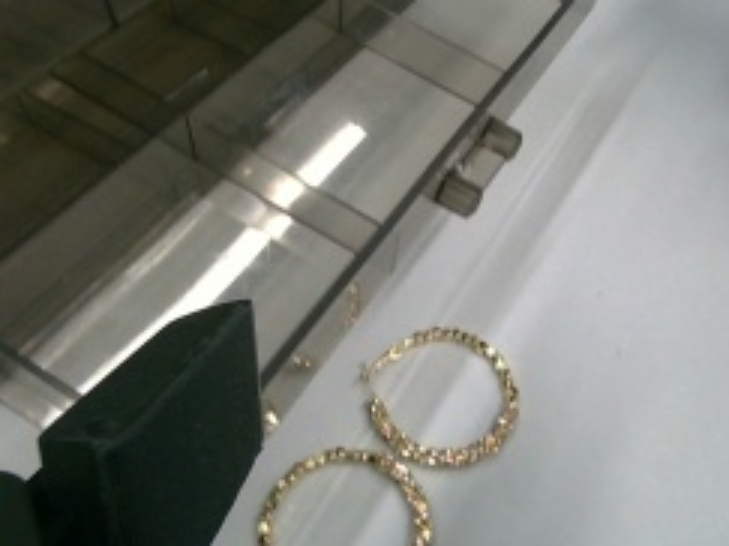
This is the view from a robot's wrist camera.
Input: Of point (79, 496) and point (577, 379), which lies nearer to the camera? Tell me briefly.
Output: Point (79, 496).
Input: Of point (67, 346) and point (331, 130), which lies nearer to the camera? Tell me briefly.
Output: Point (67, 346).
Input: Of point (394, 190) and point (262, 529), which lies nearer to the camera? Tell me briefly.
Output: Point (262, 529).
Input: From this vantage point, how far off is point (472, 277)? Round it. Tell me briefly.
Output: Roughly 0.21 m from the viewpoint.
Input: Compute the norm of the vector from point (262, 529) to point (331, 130). Round it. Tell me briefly.
Output: Around 0.15 m.
Input: Between point (394, 190) and point (577, 379), what's the distance? Round it. Tell me briefly.
Output: roughly 0.09 m
